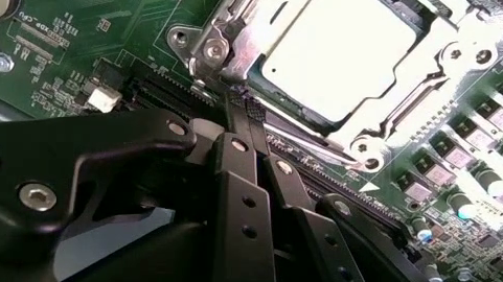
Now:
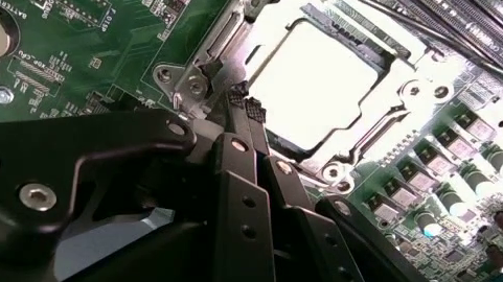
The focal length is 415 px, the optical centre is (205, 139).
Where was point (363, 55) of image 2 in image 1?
[400, 14]
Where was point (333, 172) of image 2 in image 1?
[362, 147]
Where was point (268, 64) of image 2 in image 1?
[295, 23]
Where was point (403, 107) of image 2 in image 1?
[441, 73]
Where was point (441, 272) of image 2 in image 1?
[474, 259]
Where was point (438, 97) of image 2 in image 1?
[480, 63]
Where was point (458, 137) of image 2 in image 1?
[500, 107]
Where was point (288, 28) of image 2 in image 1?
out of view
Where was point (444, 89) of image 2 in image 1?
[487, 53]
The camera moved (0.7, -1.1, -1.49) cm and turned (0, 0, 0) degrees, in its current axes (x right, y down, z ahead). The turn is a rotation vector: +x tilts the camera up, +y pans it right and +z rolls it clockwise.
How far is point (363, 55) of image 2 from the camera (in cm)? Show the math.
Same point in image 1: (400, 14)
Lens distortion: small
Corrected for the turn = (400, 14) rotated by (0, 0, 0) degrees = (400, 14)
Disparity in y = 14 - 55 = -41 px
Pixels from centre = 14 - 139 = -125 px
Depth = (focal length * move down - pixels from centre * move ahead) / disparity = (415 * (-1.1) - (-125) * (-1.49)) / (-41) = (-456.5 - 186.25) / (-41) = -642.75 / (-41) = 15.7 cm
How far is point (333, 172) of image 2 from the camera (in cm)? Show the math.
Same point in image 1: (362, 147)
Lens distortion: small
Corrected for the turn = (362, 147) rotated by (0, 0, 0) degrees = (362, 147)
Disparity in x = 362 - 333 = 29 px
Pixels from centre = 362 - 205 = 157 px
Depth = (focal length * move right - pixels from centre * move ahead) / disparity = (415 * 0.7 - 157 * (-1.49)) / 29 = (290.5 - (-233.93)) / 29 = 524.43 / 29 = 18.1 cm
